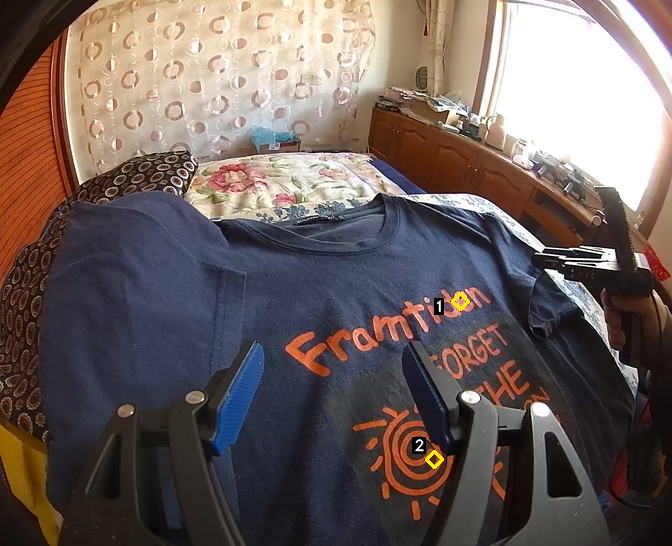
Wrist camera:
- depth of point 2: 120mm.
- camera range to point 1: 218mm.
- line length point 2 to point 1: 143mm.
